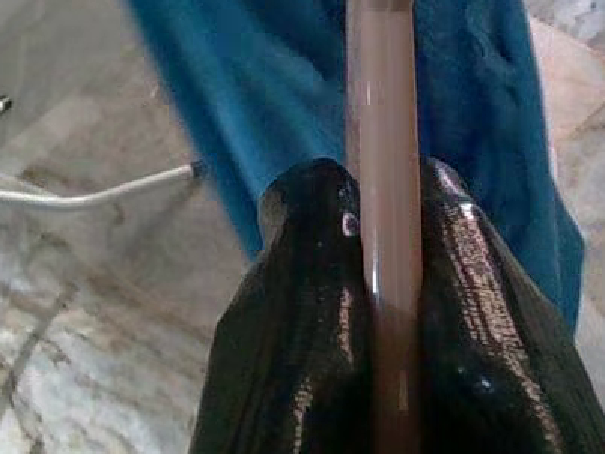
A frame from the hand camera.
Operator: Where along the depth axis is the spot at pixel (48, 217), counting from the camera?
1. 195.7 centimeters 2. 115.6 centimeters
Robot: 2.
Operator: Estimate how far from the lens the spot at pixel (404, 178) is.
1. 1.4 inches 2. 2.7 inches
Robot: 2.
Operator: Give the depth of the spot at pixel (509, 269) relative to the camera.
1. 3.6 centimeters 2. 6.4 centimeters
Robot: 2.
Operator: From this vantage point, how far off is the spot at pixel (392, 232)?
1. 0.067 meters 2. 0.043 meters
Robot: 1.
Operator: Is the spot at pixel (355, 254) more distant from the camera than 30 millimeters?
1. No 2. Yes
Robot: 2.
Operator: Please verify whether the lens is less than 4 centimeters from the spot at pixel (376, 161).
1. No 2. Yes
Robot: 1.
